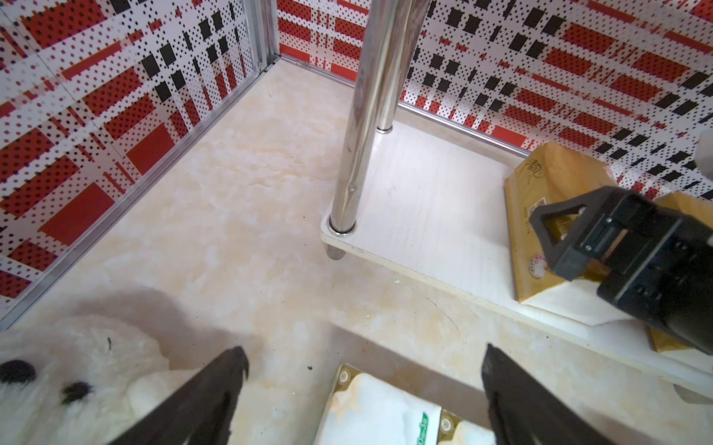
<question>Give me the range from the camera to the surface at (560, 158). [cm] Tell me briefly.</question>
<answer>Around 25.7 centimetres.</answer>
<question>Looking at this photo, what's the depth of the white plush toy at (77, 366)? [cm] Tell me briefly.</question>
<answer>It's 16.2 centimetres away.</answer>
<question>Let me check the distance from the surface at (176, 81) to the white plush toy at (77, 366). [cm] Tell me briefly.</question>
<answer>Around 35.5 centimetres.</answer>
